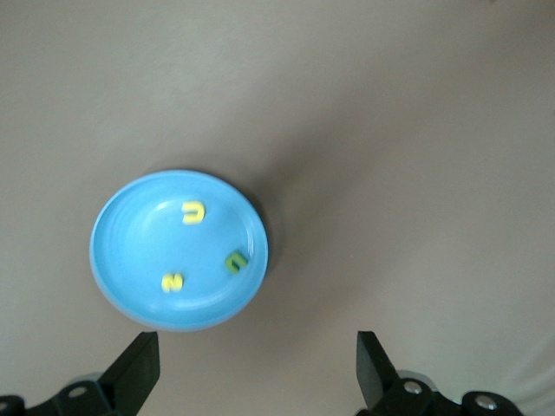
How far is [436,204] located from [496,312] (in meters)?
0.218

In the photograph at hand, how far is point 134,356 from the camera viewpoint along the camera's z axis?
0.414 ft

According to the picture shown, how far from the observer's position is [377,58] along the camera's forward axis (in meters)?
0.376

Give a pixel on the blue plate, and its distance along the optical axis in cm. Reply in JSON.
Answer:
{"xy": [122, 286], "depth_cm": 39.6}

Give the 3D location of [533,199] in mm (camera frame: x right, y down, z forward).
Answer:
(352, -17, 462)

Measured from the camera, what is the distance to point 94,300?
41.1 centimetres

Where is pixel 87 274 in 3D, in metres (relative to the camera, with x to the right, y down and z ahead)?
(-0.231, 0.075, 0.400)

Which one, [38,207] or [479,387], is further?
[479,387]

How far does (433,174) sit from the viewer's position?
0.429m

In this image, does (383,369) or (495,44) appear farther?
(495,44)

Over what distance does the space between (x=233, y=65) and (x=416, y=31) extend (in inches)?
8.22

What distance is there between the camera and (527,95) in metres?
0.416

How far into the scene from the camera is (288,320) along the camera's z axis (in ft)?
1.513

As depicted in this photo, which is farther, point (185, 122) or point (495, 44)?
point (495, 44)

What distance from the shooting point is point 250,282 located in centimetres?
41.3

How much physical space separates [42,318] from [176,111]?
0.302 metres

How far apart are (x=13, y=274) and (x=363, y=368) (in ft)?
1.394

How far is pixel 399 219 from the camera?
44.1 centimetres
